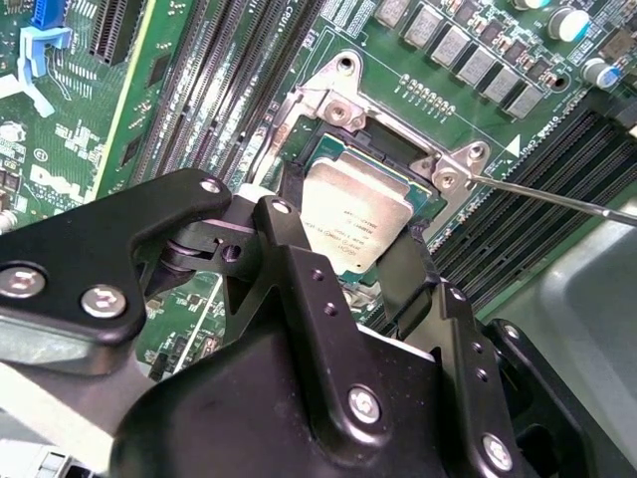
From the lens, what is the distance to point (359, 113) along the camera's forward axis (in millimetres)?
130

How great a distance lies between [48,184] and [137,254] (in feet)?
0.36

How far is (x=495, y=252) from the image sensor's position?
16.3 cm

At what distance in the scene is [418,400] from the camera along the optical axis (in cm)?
7.8

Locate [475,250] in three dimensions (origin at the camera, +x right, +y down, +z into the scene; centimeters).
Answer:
(6.6, 0.6, 16.3)

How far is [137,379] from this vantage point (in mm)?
62

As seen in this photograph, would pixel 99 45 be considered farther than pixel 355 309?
No

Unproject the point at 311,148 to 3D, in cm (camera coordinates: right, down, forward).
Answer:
(-0.2, -3.1, 14.0)

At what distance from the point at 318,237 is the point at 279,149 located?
0.118ft

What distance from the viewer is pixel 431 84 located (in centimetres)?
12.8

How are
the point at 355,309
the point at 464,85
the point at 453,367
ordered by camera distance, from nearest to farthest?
1. the point at 453,367
2. the point at 464,85
3. the point at 355,309

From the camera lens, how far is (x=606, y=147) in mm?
134

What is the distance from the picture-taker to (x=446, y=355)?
9.2 centimetres

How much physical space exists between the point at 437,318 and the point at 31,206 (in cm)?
16.5

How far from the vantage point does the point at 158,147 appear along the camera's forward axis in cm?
14.1

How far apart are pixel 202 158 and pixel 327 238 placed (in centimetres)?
5.5

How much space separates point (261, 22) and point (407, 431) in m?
0.12

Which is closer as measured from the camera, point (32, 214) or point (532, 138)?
point (532, 138)

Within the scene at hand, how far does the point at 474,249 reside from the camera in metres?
0.16

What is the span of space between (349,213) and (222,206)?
0.191ft

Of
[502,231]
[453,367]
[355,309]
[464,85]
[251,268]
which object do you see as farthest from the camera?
[355,309]

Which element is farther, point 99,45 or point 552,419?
point 99,45

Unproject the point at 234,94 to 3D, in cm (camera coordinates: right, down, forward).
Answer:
(-2.8, -4.8, 13.1)
